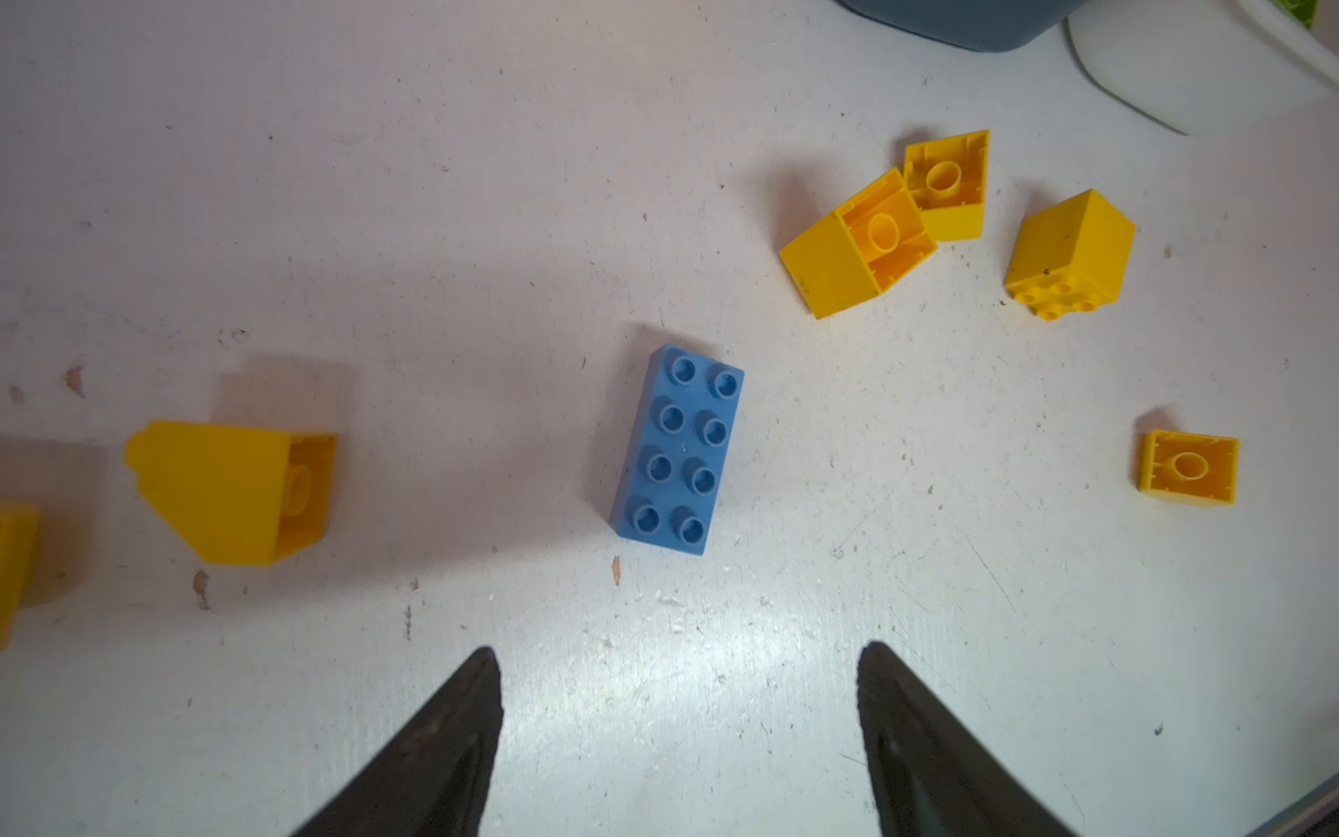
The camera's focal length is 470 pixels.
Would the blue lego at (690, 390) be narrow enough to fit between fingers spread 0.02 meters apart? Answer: No
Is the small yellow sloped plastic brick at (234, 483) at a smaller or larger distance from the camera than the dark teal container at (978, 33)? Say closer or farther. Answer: Closer
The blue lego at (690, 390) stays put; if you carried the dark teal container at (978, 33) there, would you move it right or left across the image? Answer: Left
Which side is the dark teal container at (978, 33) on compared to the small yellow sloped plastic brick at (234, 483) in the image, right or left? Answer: Right
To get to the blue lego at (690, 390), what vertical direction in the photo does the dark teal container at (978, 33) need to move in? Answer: Down
